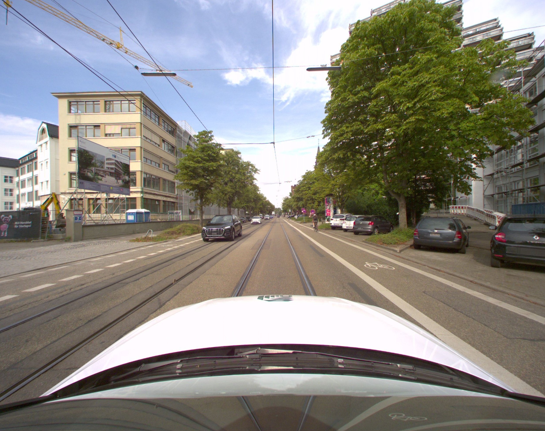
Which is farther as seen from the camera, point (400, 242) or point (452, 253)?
point (400, 242)

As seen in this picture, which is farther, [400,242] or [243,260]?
[400,242]

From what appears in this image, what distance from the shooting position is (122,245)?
12403 millimetres

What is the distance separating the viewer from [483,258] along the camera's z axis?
7397 mm

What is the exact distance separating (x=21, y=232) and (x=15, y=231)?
56 cm

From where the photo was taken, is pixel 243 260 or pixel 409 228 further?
pixel 409 228

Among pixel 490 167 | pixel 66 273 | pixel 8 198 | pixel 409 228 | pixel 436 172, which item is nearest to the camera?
pixel 66 273

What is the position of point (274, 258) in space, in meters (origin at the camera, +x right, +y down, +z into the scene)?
(0.07, 1.51, 7.59)

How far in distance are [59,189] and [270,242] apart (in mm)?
40909

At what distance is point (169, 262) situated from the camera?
7090 mm

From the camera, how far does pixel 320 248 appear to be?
9.81 m

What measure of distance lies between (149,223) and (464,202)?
116 feet

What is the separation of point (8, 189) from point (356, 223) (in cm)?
11205

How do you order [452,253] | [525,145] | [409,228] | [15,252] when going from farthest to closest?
1. [525,145]
2. [409,228]
3. [15,252]
4. [452,253]

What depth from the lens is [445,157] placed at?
15374mm

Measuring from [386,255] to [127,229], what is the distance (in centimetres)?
1938

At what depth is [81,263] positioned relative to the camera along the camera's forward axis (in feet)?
24.7

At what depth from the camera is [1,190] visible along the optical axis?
6388 cm

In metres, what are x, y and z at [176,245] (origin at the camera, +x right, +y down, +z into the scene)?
(-5.41, 1.66, 11.97)

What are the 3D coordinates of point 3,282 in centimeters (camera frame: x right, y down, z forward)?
(-688, 168, 542)

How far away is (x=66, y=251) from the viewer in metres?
10.3

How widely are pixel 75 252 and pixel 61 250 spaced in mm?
941

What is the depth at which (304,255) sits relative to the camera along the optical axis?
7.94 meters
